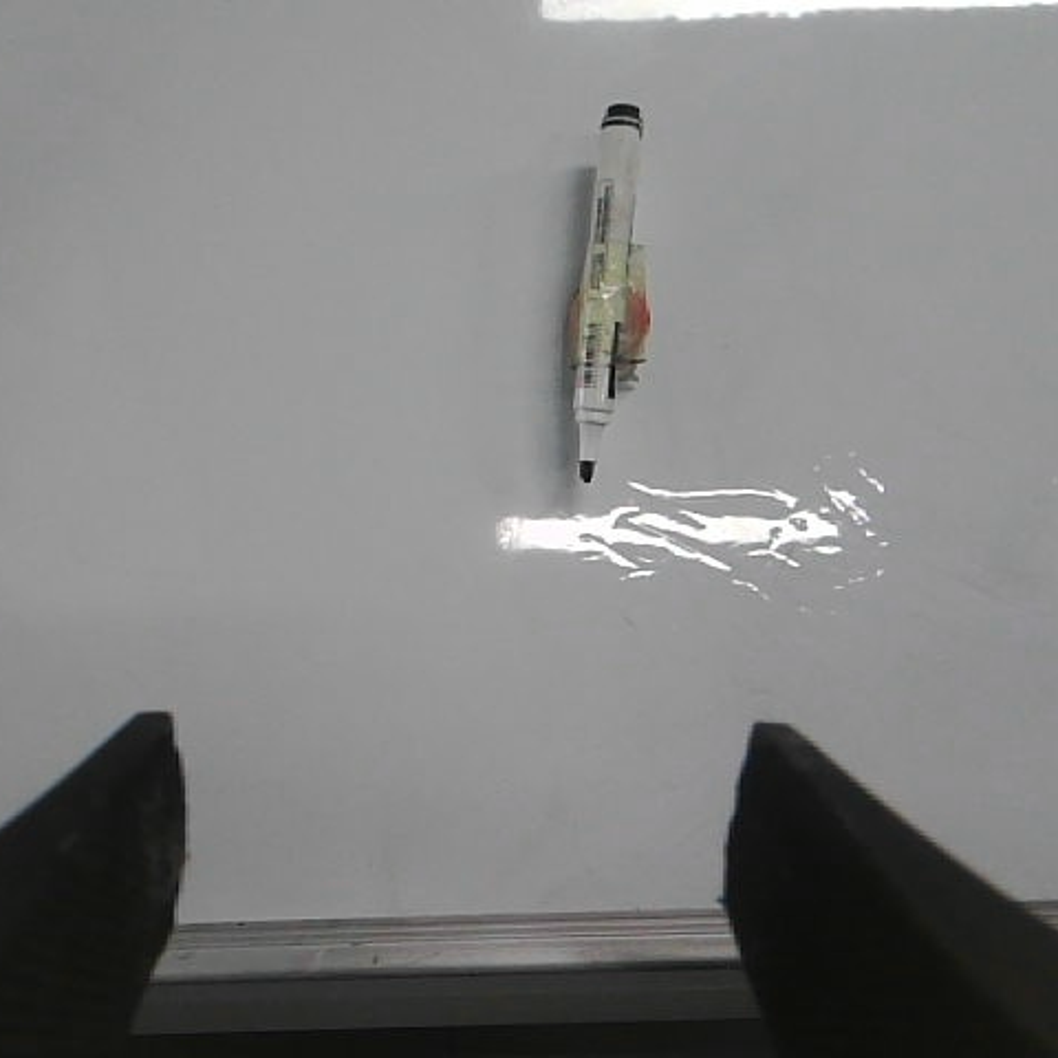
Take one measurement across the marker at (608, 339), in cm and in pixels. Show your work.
True size ≈ 13.3 cm
Edges: (594, 471), (633, 107)
Size in the image = √((633 - 594)² + (471 - 107)²) = 366 px
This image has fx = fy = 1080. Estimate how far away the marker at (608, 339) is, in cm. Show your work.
Distance from the camera = focal length · true size / size in the image = 1080 · 13.3 / 366 = 39.2 cm
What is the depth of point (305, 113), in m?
0.418
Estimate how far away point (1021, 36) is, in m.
0.426
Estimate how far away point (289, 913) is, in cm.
38.9
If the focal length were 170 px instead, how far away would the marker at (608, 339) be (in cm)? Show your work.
Distance from the camera = focal length · true size / size in the image = 170 · 13.3 / 366 = 6.2 cm
